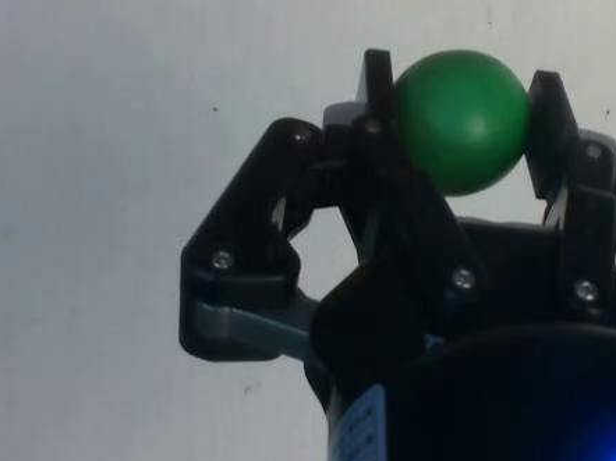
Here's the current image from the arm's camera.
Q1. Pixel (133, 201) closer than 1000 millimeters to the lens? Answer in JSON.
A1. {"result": true}

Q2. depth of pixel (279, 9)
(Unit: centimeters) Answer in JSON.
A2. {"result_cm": 47.7}

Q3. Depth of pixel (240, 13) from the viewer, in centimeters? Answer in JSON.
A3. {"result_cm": 47.8}

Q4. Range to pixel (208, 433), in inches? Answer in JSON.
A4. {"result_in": 25.6}

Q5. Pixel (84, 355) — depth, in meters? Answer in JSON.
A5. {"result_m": 0.609}

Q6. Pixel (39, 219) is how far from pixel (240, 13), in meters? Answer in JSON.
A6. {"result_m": 0.188}

